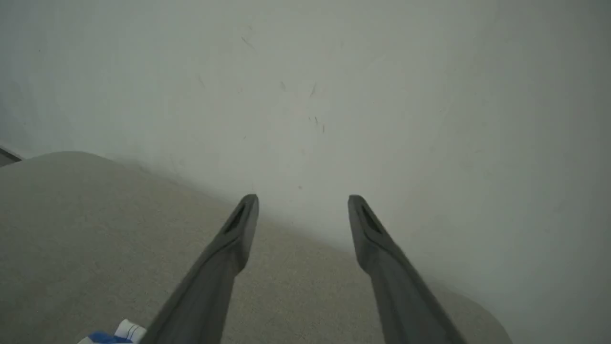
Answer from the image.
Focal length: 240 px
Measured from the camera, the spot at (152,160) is 65.3 cm away.
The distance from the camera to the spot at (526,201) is 38.7 cm.
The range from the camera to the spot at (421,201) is 44.7 cm.
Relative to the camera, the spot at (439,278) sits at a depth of 50.0 cm.
